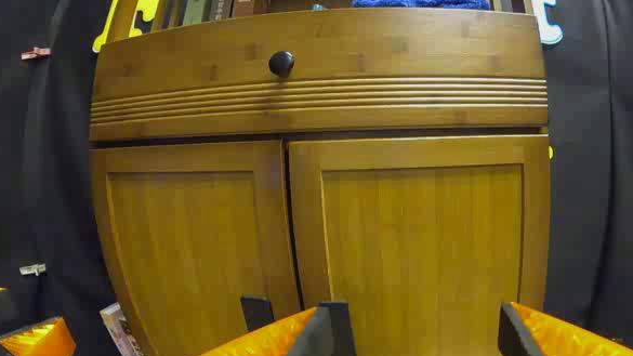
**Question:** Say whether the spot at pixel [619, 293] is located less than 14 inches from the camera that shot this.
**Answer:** no

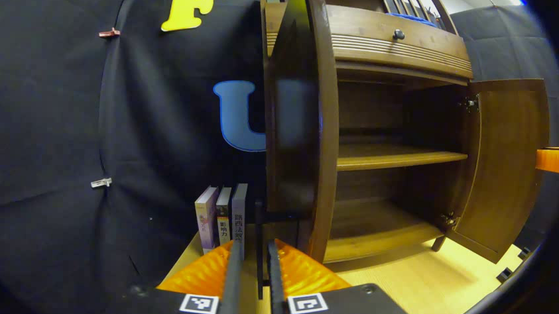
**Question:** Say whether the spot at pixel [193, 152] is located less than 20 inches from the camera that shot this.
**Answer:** no

